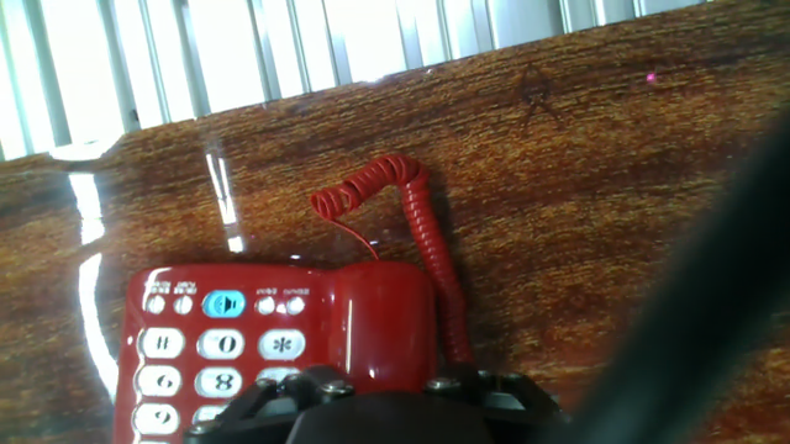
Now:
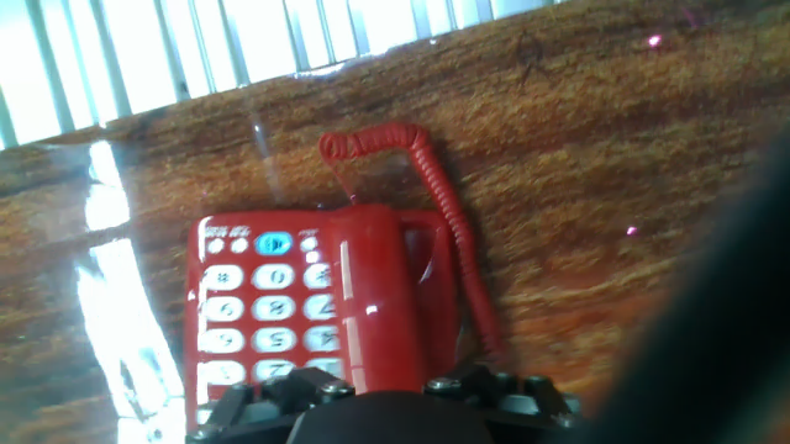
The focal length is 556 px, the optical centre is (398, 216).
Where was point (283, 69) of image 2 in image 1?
[249, 98]
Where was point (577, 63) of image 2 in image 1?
[588, 102]
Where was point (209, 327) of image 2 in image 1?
[142, 402]
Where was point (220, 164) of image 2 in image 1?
[171, 206]
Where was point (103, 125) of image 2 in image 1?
[37, 156]
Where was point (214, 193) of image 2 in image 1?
[162, 239]
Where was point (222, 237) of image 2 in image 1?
[166, 294]
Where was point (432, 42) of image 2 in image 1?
[423, 73]
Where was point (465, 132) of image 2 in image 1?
[459, 177]
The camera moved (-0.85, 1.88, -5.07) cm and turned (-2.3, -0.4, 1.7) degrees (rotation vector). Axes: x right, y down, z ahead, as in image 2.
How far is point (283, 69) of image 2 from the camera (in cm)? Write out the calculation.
In image 1: (249, 98)
Lens distortion: small
With the camera's turn undone = (249, 98) rotated by (2.3, 0.4, -1.7) degrees = (248, 79)
Parallax in x = 248 - 283 = -35 px
Pixels from centre = 248 - 398 = -150 px
Depth = (focal length * move right - pixels from centre * move ahead) / parallax = (556 * (-0.85) - (-150) * (-5.07)) / (-35) = (-472.6 - 760.5) / (-35) = -1233.1 / (-35) = 35.2 cm
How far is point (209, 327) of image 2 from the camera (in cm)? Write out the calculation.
In image 1: (142, 402)
Lens distortion: small
With the camera's turn undone = (142, 402) rotated by (2.3, 0.4, -1.7) degrees = (155, 384)
Parallax in y = 384 - 327 = 57 px
Pixels from centre = 384 - 216 = 168 px
Depth = (focal length * move down - pixels from centre * move ahead) / parallax = (556 * 1.88 - 168 * (-5.07)) / 57 = (1045.28 - (-851.76)) / 57 = 1897.04 / 57 = 33.3 cm
